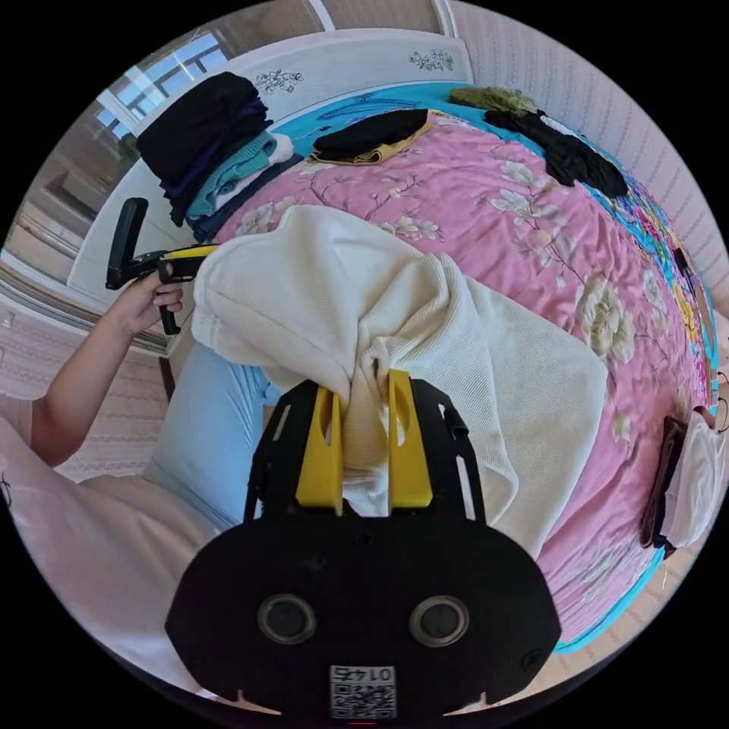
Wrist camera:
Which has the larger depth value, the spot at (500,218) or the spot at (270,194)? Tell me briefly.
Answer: My answer is the spot at (270,194).
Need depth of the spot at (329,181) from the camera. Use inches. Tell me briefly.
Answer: About 12.5 inches.
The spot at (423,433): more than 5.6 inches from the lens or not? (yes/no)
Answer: no
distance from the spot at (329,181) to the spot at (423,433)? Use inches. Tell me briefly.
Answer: Approximately 18.5 inches.
